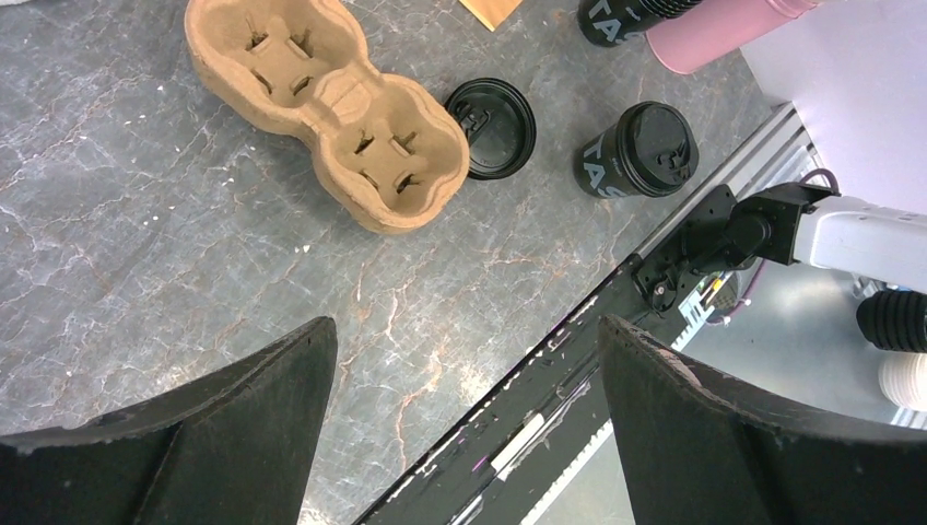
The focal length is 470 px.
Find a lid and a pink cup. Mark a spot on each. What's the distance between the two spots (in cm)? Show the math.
Lid: at (488, 106), depth ≈ 44.6 cm
Pink cup: at (693, 38), depth ≈ 54.2 cm
Difference in the image plane ≈ 26.6 cm
Depth difference = 54.2 − 44.6 = 9.6 cm
Straight-line distance = √(difference in the image plane² + depth difference²) = √(26.6² + 9.6²) = 28.3 cm
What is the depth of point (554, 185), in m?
0.506
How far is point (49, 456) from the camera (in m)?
0.048
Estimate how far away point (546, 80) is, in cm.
51.0
